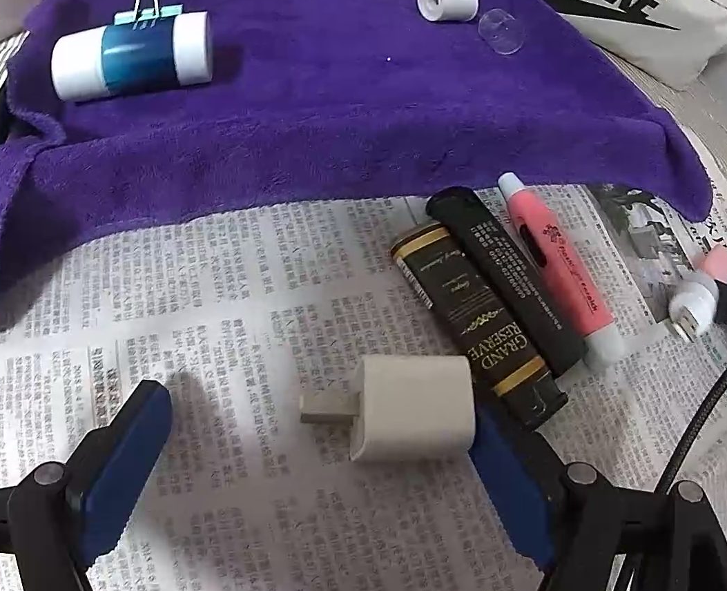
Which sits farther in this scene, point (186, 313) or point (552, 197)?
point (552, 197)

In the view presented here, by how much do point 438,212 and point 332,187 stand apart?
3.9 centimetres

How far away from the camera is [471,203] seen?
6.07 inches

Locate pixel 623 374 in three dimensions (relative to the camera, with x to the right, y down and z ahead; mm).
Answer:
(103, 32, 143)

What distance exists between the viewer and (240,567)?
3.69 inches

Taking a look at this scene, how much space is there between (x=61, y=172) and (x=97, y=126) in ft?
0.218

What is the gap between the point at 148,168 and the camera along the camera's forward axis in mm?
117

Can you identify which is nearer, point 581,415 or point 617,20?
point 581,415

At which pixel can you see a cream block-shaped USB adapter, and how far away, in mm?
[408, 408], 97 mm

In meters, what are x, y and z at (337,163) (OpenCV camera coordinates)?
(-0.008, -0.045, 0.140)

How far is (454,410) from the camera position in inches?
3.84

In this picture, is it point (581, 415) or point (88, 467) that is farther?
point (581, 415)

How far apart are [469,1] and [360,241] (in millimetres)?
205

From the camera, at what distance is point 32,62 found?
13.3cm

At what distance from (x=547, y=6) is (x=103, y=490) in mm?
347

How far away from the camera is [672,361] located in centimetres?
14.9

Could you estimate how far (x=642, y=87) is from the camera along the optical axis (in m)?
0.280

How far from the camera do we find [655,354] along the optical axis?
0.150 meters

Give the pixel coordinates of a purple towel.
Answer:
(322, 104)
